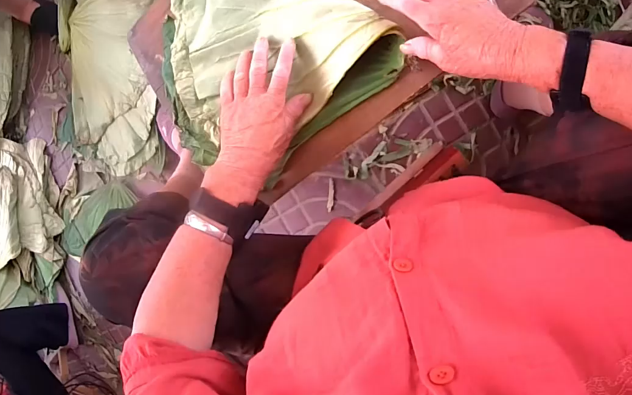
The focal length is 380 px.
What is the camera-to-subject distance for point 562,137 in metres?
0.329

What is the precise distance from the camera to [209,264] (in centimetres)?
34.5

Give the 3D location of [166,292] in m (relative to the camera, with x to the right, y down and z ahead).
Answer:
(-0.140, 0.092, 0.326)

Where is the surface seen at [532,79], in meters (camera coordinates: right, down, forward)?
(0.171, -0.089, 0.250)

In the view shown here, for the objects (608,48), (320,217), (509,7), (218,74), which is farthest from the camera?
(320,217)

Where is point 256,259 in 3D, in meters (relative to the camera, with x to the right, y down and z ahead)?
(-0.069, 0.072, 0.429)

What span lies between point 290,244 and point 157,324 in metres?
0.184

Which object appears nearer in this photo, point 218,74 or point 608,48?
point 608,48

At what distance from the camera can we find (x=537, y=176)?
0.349m

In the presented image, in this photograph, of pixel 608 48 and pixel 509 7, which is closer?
pixel 608 48

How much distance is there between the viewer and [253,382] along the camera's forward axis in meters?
0.261

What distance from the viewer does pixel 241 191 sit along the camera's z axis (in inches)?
14.26

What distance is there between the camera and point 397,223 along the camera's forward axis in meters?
0.307

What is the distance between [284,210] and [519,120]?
0.494 meters

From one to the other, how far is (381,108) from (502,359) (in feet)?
0.974

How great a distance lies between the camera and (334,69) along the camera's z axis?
38.2 centimetres

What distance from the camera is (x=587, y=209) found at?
0.306 metres

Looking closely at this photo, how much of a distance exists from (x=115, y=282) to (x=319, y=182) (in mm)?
464

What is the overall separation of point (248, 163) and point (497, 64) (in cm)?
24.9

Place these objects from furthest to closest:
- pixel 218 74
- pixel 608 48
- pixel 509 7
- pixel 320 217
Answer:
1. pixel 320 217
2. pixel 218 74
3. pixel 509 7
4. pixel 608 48

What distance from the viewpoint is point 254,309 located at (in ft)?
1.344

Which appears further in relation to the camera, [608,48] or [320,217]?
[320,217]

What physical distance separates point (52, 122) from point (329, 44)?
3.101 feet
